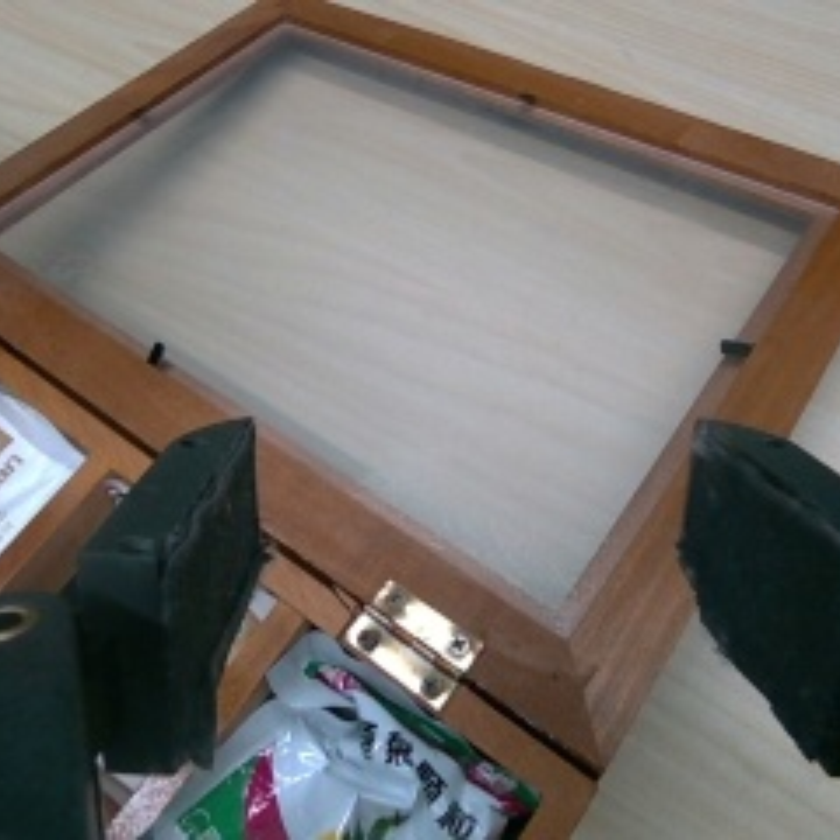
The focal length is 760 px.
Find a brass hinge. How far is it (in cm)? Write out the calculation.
Position in the image: (404, 635)
Opposite edges: (366, 613), (459, 676)
Apparent size = sqrt((459 - 366)**2 + (676 - 613)**2) = 112 px
Physical size ~ 2.2 cm
Distance = focal length * physical size / apparent size = 760 * 2.2 / 112 = 14.9 cm
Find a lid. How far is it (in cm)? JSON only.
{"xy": [365, 236], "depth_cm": 26.9}
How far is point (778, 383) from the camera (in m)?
0.18
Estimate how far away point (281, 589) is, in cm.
15.9
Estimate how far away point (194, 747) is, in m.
0.07
